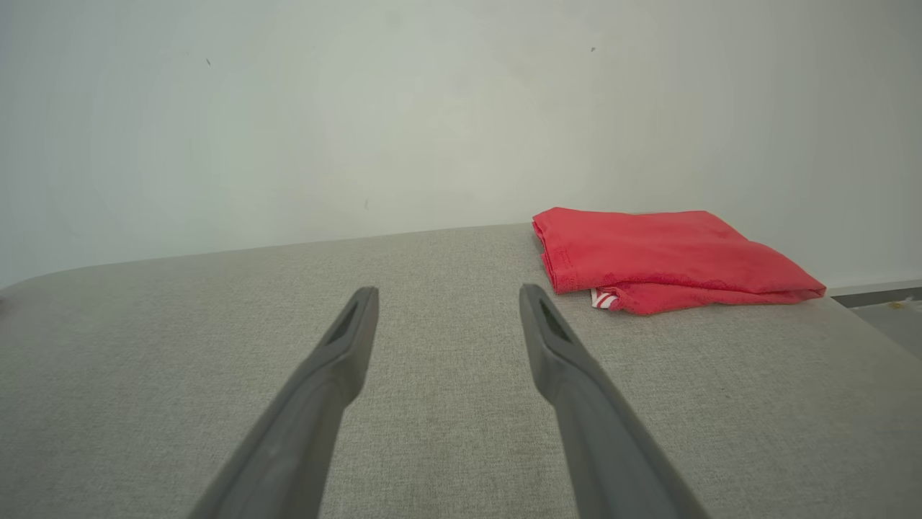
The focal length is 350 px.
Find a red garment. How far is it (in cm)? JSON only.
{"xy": [670, 260], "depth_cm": 29.3}
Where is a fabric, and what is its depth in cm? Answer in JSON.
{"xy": [155, 347], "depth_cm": 29.0}
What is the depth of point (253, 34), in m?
0.489
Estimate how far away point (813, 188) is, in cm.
59.7
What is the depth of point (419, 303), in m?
0.309
